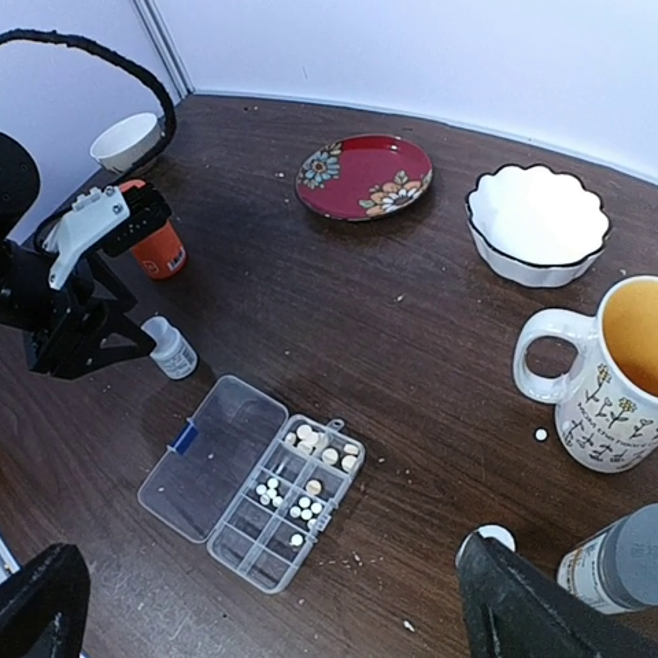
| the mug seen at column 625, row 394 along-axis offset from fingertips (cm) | 10.1 |
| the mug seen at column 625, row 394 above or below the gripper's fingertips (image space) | above |
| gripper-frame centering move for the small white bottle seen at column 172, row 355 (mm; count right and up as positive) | [-85, -99] |
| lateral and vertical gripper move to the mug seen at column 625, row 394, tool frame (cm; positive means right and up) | [18.9, -2.4] |
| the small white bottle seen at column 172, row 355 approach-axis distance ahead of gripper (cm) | 29.6 |
